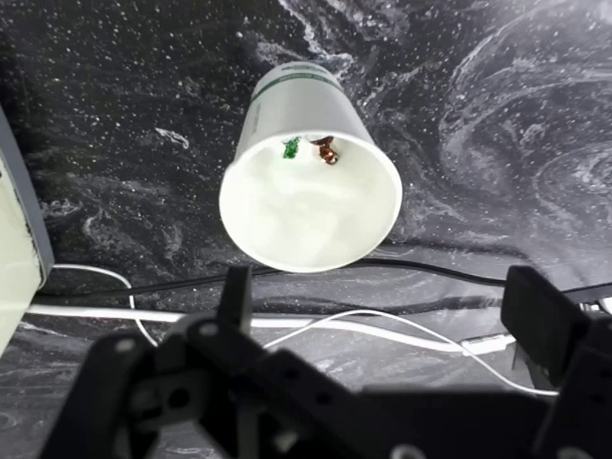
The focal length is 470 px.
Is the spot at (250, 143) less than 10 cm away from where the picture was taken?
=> No.
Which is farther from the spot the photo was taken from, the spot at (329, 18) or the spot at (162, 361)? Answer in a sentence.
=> Given the spot at (329, 18) and the spot at (162, 361), the farther one from the lens is the spot at (329, 18).
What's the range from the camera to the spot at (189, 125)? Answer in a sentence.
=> The z-distance from the camera to the spot at (189, 125) is 31.2 cm.
